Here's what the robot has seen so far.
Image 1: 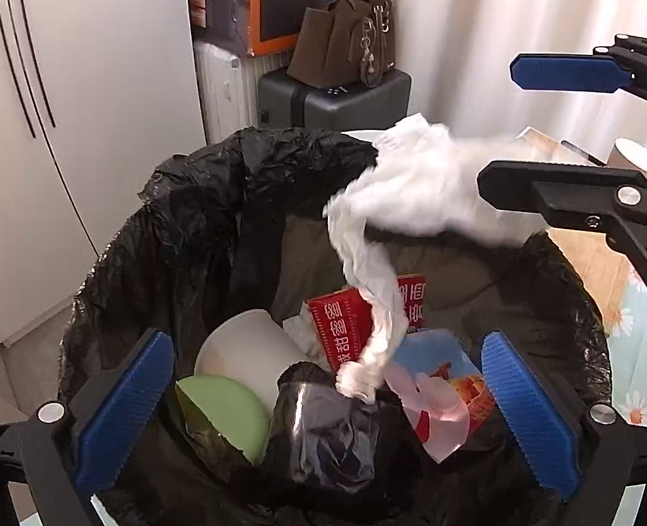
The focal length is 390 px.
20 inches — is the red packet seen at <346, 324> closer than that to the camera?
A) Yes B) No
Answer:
A) Yes
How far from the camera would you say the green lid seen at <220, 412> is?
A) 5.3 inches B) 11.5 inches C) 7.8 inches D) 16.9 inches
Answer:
C) 7.8 inches
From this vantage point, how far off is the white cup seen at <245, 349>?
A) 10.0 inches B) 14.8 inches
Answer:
A) 10.0 inches
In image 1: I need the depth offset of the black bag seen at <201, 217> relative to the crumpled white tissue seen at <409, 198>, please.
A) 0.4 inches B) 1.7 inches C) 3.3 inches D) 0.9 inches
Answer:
B) 1.7 inches
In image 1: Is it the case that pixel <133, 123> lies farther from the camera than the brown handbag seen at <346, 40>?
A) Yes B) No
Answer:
A) Yes
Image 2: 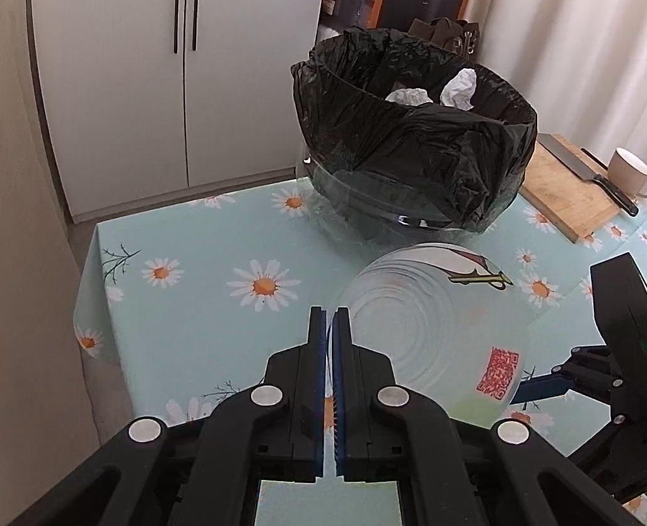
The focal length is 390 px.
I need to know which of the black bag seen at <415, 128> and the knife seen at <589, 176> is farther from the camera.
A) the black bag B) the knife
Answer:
B) the knife
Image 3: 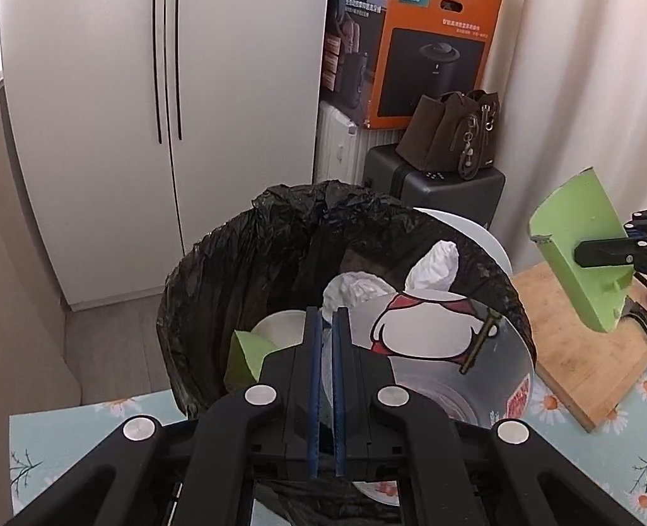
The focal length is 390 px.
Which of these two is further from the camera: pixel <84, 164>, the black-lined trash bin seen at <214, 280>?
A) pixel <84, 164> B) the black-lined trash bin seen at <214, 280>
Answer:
A) pixel <84, 164>
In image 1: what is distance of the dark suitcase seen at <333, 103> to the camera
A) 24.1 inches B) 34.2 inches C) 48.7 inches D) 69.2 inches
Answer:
B) 34.2 inches
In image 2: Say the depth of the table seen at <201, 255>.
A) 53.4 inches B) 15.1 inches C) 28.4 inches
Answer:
B) 15.1 inches
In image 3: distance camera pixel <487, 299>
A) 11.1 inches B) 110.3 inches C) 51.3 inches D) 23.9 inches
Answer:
A) 11.1 inches
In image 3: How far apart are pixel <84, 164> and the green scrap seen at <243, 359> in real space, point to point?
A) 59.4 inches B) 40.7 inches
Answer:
B) 40.7 inches
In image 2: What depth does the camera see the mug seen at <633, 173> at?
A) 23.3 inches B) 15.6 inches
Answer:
A) 23.3 inches
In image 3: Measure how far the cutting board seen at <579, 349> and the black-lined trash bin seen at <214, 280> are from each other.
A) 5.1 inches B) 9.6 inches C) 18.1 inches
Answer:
C) 18.1 inches
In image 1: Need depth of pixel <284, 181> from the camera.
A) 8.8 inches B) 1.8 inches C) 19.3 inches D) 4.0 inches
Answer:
A) 8.8 inches
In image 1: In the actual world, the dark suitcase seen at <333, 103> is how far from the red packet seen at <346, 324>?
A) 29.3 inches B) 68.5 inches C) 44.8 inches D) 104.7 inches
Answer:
A) 29.3 inches
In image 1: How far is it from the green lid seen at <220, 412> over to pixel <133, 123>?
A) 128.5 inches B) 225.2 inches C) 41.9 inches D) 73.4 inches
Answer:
C) 41.9 inches
